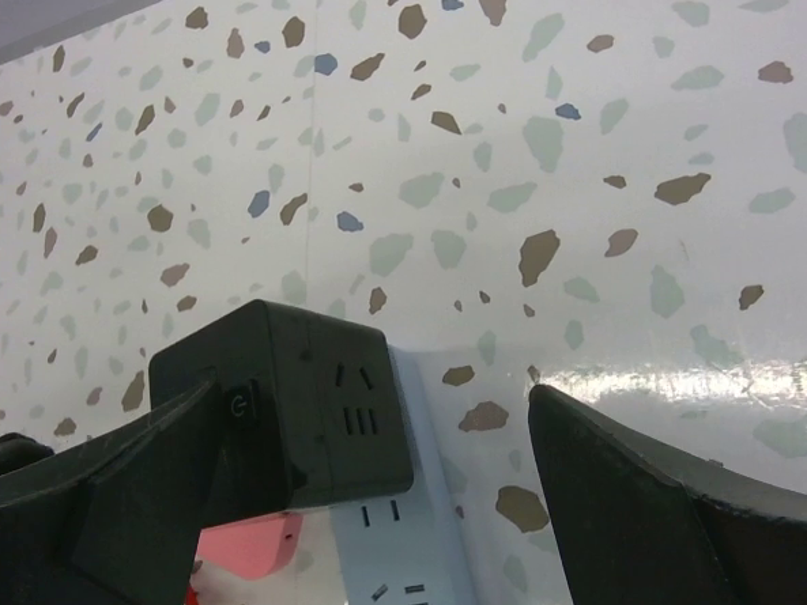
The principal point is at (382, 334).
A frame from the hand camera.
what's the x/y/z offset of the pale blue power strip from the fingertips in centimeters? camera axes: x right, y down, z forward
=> 1.5, 7.2, 4.7
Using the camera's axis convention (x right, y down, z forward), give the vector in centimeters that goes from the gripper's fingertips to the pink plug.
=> -6.1, 8.0, 9.0
